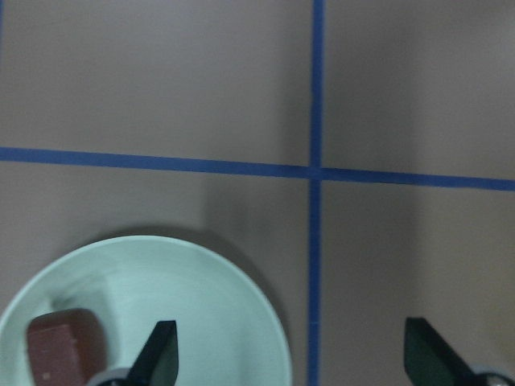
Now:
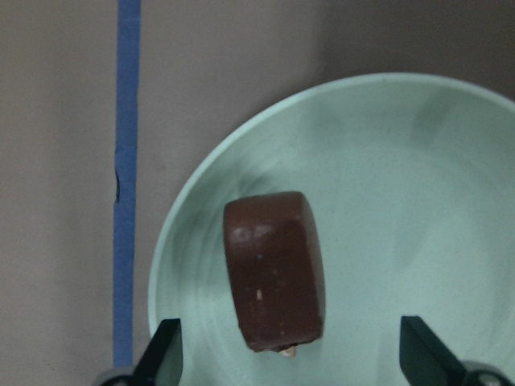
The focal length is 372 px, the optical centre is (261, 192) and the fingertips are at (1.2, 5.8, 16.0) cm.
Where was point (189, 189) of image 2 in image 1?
[11, 311]
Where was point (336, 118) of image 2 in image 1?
[115, 260]
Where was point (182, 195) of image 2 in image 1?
[6, 314]
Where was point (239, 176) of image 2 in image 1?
[51, 299]
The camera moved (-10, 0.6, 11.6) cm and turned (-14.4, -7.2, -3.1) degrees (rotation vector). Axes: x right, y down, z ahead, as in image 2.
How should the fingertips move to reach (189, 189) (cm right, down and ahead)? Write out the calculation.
Match in image 1: (11, 311)
Lens distortion: small
Corrected for the turn = (11, 311) rotated by (14.4, 7.2, 3.1) degrees = (79, 198)
Disparity in x = 79 − 189 = -110 px
Pixels from centre = 79 − 261 = -182 px
Depth = (focal length × move right − pixels from centre × move ahead) / disparity = (372 × (-10) − (-182) × 11.6) / (-110) = (-3720 − (-2111.2)) / (-110) = -1608.8 / (-110) = 14.6 cm
Right of the camera = (x − centre x) × depth / focal length = (189 − 261) × 14.6 / 372 = -2.8 cm
Down from the camera = (y − centre y) × depth / focal length = (189 − 192) × 14.6 / 372 = -0.1 cm
From the fingertips = (right, down, depth) − fingertips = (-2.8, -0.1, 14.6) − (1.2, 5.8, 16.0) = (-4.0, -5.9, -1.4) cm
Between the fingers? no
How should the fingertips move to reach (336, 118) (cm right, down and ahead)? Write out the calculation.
Match in image 1: (115, 260)
Lens distortion: small
Corrected for the turn = (115, 260) rotated by (14.4, 7.2, 3.1) degrees = (167, 158)
Disparity in x = 167 − 336 = -169 px
Pixels from centre = 167 − 261 = -94 px
Depth = (focal length × move right − pixels from centre × move ahead) / disparity = (372 × (-10) − (-94) × 11.6) / (-169) = (-3720 − (-1090.4)) / (-169) = -2629.6 / (-169) = 15.6 cm
Right of the camera = (x − centre x) × depth / focal length = (336 − 261) × 15.6 / 372 = 3.1 cm
Down from the camera = (y − centre y) × depth / focal length = (118 − 192) × 15.6 / 372 = -3.1 cm
From the fingertips = (right, down, depth) − fingertips = (3.1, -3.1, 15.6) − (1.2, 5.8, 16.0) = (1.9, -8.9, -0.4) cm
Between the fingers? no
